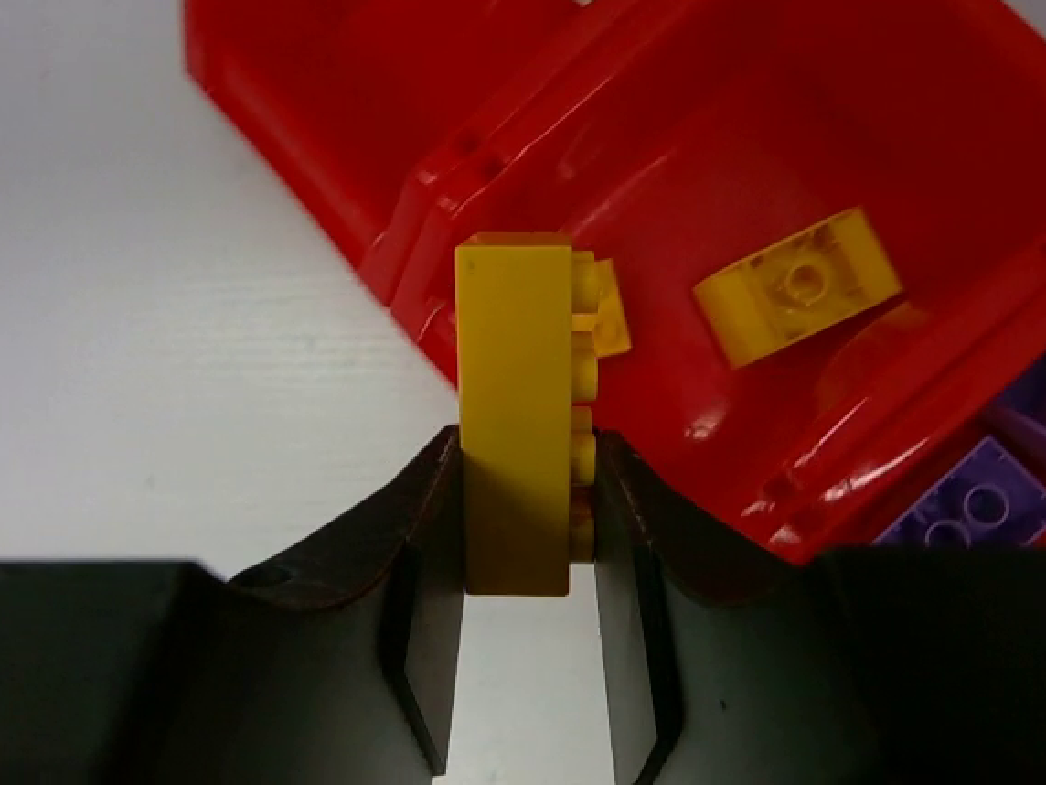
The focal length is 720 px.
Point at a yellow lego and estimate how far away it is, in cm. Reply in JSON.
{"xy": [831, 271], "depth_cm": 22.8}
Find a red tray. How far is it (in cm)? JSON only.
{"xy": [798, 63], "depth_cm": 25.0}
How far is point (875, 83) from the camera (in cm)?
22.3
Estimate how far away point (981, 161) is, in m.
0.206
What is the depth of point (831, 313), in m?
0.226
